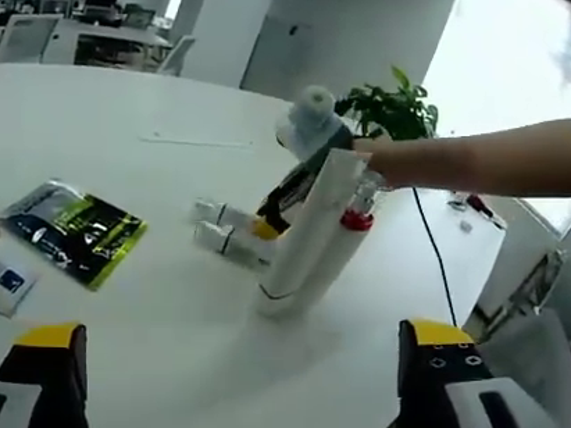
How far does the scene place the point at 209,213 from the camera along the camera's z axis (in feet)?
1.272

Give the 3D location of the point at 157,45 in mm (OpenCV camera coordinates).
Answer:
(-1008, -1374, 1941)

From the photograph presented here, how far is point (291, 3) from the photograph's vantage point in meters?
3.223

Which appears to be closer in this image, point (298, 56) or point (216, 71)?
point (216, 71)

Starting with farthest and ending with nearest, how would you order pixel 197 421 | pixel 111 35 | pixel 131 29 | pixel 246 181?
pixel 131 29 → pixel 111 35 → pixel 246 181 → pixel 197 421

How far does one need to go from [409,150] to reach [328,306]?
203mm

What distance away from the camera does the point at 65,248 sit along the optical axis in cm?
23.7

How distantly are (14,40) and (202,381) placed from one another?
175.5 cm

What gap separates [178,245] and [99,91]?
0.583 m

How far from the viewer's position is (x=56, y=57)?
1.403 meters

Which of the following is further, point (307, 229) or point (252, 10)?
point (252, 10)

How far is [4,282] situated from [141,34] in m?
2.892

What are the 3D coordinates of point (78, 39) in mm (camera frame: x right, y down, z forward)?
(-1518, -1305, 1506)

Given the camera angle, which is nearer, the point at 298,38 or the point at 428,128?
the point at 428,128

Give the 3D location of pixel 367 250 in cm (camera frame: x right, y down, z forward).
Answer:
(14.4, 6.5, 49.8)

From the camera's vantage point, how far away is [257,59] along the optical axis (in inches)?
147.20

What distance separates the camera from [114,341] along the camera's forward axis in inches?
7.80

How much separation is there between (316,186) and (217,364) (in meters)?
0.172

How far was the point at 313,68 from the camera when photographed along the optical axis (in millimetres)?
3130

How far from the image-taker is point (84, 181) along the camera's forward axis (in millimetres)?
331

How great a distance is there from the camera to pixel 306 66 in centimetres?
319.3

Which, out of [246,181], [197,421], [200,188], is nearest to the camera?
[197,421]

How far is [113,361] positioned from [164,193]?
259 mm
